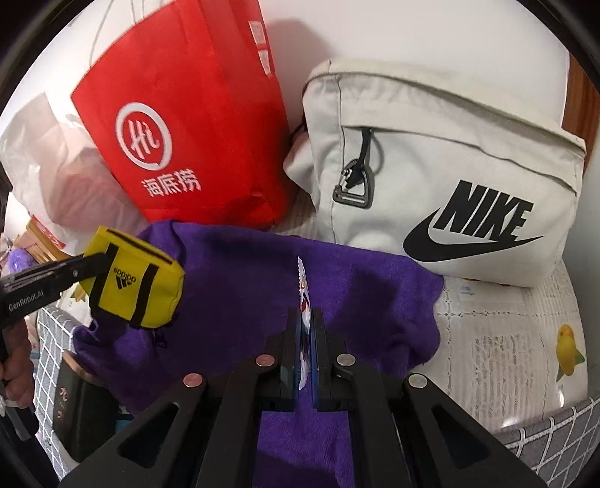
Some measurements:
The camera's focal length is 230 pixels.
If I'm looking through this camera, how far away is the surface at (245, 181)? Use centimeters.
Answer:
20.7 cm
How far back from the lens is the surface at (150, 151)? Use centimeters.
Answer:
18.5 cm
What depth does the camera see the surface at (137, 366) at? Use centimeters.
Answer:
17.8 cm
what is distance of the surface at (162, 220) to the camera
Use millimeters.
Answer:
270 mm
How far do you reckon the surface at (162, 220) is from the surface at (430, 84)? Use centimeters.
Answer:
33.4 cm
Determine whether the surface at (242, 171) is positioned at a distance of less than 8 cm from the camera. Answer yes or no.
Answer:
No
